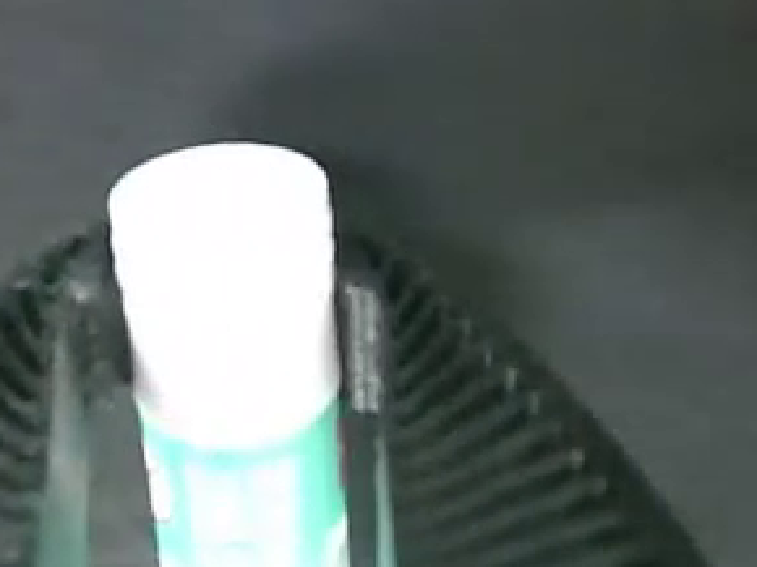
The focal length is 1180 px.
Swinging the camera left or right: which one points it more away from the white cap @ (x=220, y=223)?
right
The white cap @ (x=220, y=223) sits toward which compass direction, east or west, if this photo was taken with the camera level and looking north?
west
